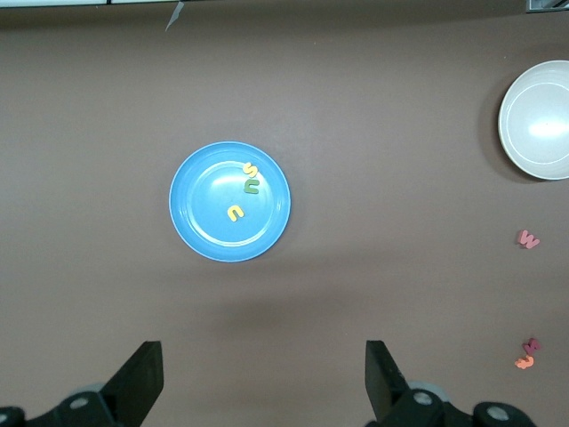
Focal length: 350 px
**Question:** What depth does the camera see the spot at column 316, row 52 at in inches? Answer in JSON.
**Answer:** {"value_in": 23}

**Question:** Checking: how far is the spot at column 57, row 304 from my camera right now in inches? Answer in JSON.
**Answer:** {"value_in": 23}

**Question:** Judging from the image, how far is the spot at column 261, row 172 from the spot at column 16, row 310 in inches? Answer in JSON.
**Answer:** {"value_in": 19}

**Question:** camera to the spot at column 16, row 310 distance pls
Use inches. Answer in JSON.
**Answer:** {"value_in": 23}

